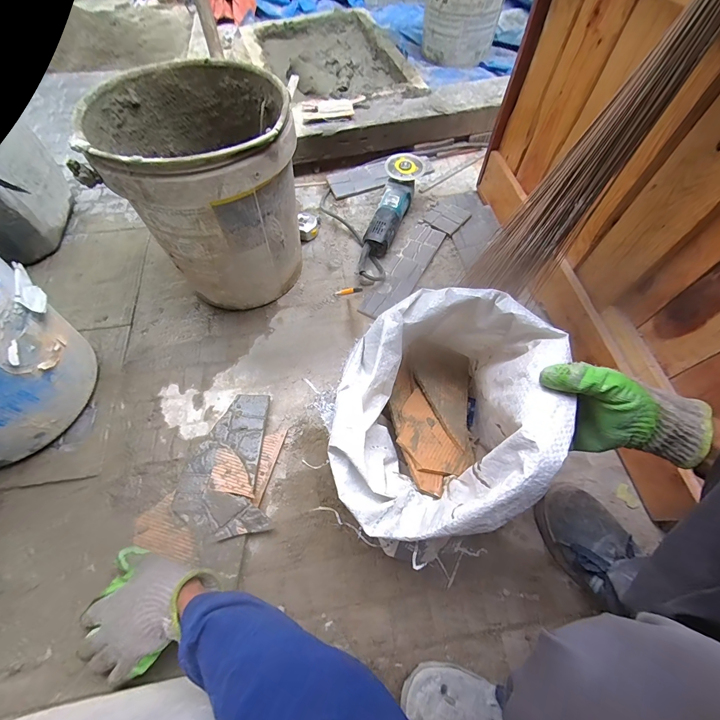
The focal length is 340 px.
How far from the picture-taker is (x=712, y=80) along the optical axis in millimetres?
392

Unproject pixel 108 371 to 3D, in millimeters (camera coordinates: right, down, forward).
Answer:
(-468, 22, 632)

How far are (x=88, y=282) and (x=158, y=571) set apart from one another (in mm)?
638

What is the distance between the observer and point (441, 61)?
126.8cm

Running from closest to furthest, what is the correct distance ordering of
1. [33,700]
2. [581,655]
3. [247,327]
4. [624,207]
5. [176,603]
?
[581,655], [176,603], [33,700], [624,207], [247,327]

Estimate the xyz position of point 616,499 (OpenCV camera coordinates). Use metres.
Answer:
(0.411, 0.224, 0.544)

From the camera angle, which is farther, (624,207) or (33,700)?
(624,207)

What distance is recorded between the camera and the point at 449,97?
3.051 feet

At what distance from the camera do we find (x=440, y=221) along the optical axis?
84.0 cm

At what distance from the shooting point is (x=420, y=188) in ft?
3.007

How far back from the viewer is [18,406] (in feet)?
1.577

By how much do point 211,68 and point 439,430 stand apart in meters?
0.705

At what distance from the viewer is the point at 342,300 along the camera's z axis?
734 millimetres

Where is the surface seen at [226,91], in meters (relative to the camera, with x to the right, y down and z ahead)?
(-0.236, -0.474, 0.599)

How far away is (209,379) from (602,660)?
2.077ft

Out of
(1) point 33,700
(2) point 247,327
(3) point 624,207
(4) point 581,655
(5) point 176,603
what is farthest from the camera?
(2) point 247,327

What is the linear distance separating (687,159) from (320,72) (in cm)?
107.5

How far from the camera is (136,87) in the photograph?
0.553 m

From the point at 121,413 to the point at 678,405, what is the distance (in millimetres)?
780

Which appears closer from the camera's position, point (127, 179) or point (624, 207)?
point (127, 179)

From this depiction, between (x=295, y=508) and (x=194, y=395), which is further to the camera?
(x=194, y=395)

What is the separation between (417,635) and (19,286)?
73.1 centimetres

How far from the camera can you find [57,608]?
0.469 meters
